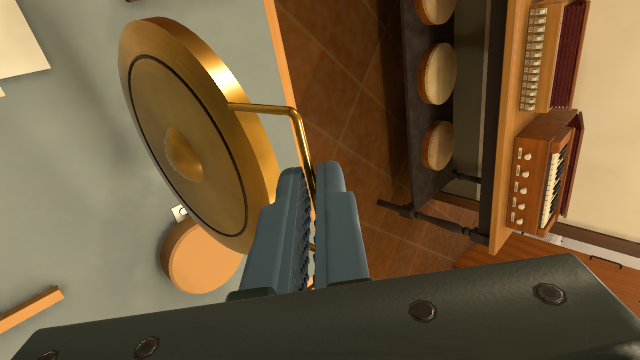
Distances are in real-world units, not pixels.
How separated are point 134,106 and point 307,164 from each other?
181mm

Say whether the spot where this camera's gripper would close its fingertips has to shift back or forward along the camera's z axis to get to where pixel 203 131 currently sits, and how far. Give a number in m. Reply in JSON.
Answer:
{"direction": "forward", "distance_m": 0.037}

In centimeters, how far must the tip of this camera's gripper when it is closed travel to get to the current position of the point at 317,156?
147.7

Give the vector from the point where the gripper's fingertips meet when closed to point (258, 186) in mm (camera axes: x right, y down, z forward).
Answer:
(-30, 2, 25)

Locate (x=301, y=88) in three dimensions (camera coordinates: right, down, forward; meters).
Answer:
(-0.082, -0.404, 1.462)

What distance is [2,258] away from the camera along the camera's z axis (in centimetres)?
30.5

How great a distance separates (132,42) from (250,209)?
0.402 ft

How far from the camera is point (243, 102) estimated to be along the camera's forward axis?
167 mm

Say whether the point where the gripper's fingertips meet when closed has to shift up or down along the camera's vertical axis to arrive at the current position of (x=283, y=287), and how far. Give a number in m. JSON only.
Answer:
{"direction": "down", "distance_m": 0.026}

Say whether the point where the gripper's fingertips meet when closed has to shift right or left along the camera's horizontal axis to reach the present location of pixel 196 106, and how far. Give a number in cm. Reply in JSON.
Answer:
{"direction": "left", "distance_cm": 6.4}

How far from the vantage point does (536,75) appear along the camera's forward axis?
4.005 feet

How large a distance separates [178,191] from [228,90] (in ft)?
0.480

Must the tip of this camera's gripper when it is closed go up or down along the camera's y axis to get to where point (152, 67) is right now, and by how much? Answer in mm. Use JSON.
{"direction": "up", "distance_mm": 68}

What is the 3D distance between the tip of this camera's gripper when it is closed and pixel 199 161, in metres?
0.099

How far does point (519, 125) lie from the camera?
1.394m

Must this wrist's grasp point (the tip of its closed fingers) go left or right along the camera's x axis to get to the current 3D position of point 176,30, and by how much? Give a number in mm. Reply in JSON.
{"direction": "left", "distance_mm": 71}

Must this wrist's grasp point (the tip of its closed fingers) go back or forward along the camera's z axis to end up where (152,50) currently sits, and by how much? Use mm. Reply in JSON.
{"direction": "forward", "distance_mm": 32}

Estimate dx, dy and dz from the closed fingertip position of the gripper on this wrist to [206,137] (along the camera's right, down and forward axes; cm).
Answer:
(-6.2, -2.6, 3.8)

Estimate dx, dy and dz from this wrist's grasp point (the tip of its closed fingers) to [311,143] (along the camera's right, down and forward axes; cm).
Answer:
(-3.7, -17.5, 142.5)

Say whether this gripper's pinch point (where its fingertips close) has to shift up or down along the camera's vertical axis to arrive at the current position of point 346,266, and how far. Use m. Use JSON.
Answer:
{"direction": "down", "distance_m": 0.021}
